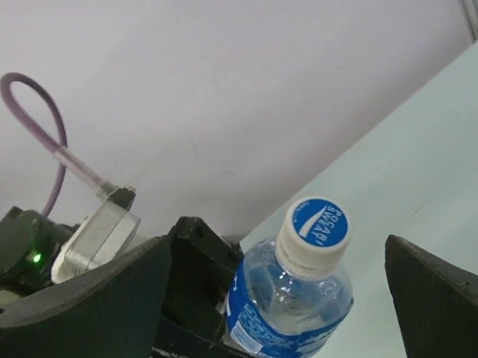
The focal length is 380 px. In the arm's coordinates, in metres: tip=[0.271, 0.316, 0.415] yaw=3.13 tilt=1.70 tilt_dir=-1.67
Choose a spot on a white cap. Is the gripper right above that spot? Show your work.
White cap: pixel (312, 242)
Where the gripper would land: below the image
Offset right in the image ≈ 0.005 m
Offset up in the image ≈ 0.013 m
Image right, in the arm's axes = (cos(yaw), sin(yaw)) = (cos(3.13), sin(3.13)) = (-1.000, 0.012)
Image up, in the arm's axes = (-sin(yaw), cos(yaw)) = (-0.012, -1.000)
Move = offset right × image right + offset up × image up = 0.005 × (-1.000, 0.012) + 0.013 × (-0.012, -1.000) = (-0.005, -0.013) m
Target = tip + move = (0.271, 0.316) + (-0.005, -0.013) = (0.266, 0.303) m
Distance to move = √((-0.005)² + (-0.013)²) = 0.014 m
Lined up (within 0.02 m)? 0.014 < 0.02, so yes
